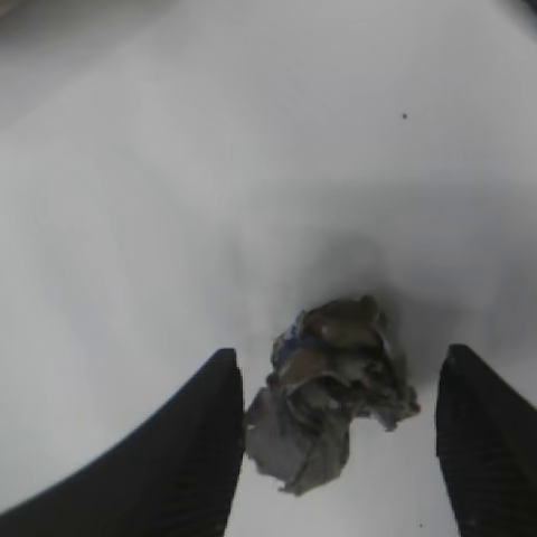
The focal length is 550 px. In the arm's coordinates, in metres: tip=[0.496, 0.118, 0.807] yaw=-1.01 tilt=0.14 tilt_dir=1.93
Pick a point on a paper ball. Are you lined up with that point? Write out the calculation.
Paper ball: at (330, 404)
Going straight down, the gripper lands at: (337, 362)
Offset right in the picture ~ 0.000 m
Offset up in the picture ~ -0.002 m
Picture right, in the arm's axes = (cos(yaw), sin(yaw)) = (cos(-1.01), sin(-1.01)) = (0.532, -0.847)
Picture up, in the arm's axes = (-sin(yaw), cos(yaw)) = (0.847, 0.532)
Move = offset right * picture right + offset up * picture up = 0.000 * (0.532, -0.847) + (-0.002) * (0.847, 0.532) = (-0.002, -0.001) m
New position = tip + move = (0.496, 0.118) + (-0.002, -0.001) = (0.494, 0.117) m
Length of the move = sqrt((-0.002)**2 + (-0.001)**2) = 0.002 m
Lined up (within 0.02 m)? 0.002 < 0.02, so yes
